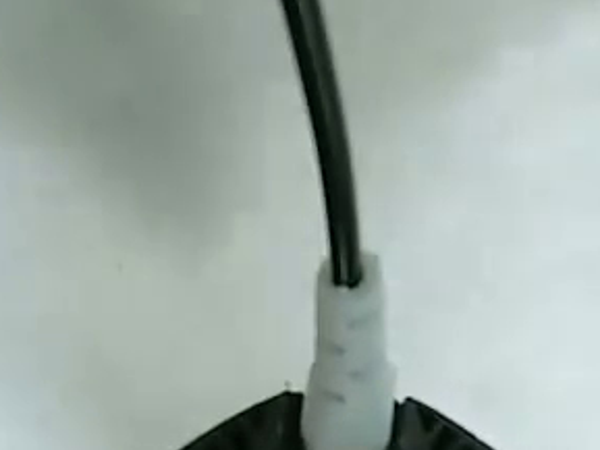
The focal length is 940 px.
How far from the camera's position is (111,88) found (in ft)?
0.497

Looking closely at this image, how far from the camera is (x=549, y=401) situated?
17.8cm

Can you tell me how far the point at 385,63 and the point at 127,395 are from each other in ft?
0.303

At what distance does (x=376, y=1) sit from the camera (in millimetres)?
136

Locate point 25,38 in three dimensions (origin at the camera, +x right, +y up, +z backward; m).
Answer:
(-0.041, 0.028, -0.148)

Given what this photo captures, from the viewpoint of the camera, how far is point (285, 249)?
16.5 cm

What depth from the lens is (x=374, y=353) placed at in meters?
0.122

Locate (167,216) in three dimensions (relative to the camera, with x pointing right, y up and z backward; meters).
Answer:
(-0.023, 0.001, -0.165)

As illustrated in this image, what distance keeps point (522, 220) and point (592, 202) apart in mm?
12

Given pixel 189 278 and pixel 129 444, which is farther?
pixel 129 444

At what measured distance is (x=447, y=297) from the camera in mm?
166

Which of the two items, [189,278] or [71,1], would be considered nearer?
[71,1]

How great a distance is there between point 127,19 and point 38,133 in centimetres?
2.8

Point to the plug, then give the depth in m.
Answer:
(349, 351), 0.121 m

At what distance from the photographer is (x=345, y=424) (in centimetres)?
12.2

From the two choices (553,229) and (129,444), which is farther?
(129,444)

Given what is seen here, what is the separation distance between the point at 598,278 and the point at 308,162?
0.176 ft

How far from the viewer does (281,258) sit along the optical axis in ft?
0.547
